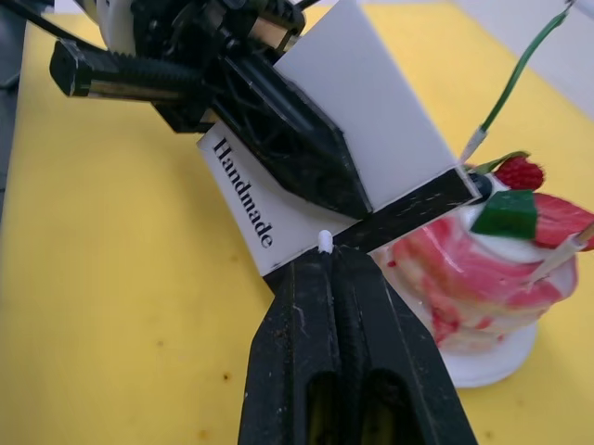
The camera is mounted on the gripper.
The camera is separated from the point at (35, 247) by 186 mm.
The camera is separated from the point at (285, 27) by 139 mm.
Checking the point at (329, 132) against the point at (515, 184), the one with less depth is the point at (329, 132).
The point at (88, 66) lies at a distance from the point at (159, 49) of about 36 mm.
Of the point at (159, 49) and the point at (88, 66), the one with the larger depth is the point at (159, 49).
